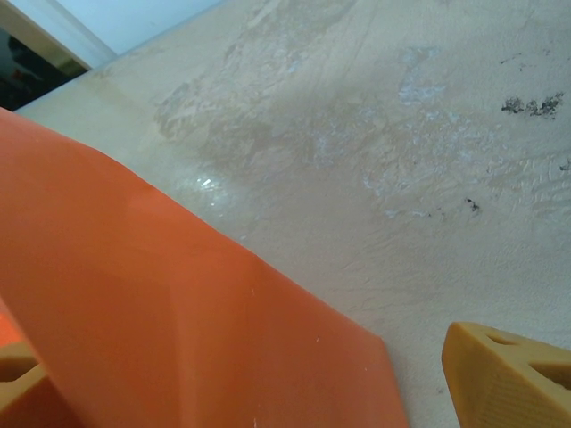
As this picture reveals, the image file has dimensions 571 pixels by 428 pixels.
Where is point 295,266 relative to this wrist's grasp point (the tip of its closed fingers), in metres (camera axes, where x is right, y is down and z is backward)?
(0.008, 0.005, -0.155)

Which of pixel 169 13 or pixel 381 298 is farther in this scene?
pixel 169 13

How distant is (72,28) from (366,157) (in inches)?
22.24

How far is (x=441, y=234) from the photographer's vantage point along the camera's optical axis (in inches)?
8.33

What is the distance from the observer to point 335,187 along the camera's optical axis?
25.9 centimetres

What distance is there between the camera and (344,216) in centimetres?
24.6

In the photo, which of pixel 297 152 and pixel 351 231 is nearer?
pixel 351 231

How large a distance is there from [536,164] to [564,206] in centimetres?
2.9

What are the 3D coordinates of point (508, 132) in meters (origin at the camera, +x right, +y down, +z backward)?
(0.140, -0.049, -0.217)

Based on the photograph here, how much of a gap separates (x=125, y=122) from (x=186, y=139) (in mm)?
123

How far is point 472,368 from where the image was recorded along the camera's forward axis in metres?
0.081

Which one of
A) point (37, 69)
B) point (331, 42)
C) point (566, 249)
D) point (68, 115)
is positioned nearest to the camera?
point (566, 249)

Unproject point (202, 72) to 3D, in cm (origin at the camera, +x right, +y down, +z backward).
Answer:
(-9.2, -15.8, -39.7)

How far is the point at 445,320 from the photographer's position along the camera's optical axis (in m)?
0.193

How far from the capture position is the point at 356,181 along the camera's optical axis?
25.3cm

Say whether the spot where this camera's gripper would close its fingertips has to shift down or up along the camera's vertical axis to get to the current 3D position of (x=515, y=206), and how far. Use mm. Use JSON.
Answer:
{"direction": "up", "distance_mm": 37}

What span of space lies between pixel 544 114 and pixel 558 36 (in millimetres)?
60

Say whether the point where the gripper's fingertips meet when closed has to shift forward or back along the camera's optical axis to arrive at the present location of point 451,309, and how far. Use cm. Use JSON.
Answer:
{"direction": "forward", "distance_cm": 10.0}

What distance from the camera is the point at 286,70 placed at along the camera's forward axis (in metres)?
0.333

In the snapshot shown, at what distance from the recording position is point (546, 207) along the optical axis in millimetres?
192

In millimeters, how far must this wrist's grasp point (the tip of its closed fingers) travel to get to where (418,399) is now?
133

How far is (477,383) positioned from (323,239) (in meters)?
0.170

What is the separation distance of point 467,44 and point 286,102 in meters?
0.147

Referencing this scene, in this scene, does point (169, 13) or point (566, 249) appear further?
point (169, 13)

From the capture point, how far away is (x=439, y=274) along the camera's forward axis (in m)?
0.204

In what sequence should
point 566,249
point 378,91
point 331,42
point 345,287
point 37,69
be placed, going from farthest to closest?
point 37,69
point 331,42
point 378,91
point 345,287
point 566,249

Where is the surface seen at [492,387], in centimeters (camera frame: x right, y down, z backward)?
(4.4, 3.7, -7.3)
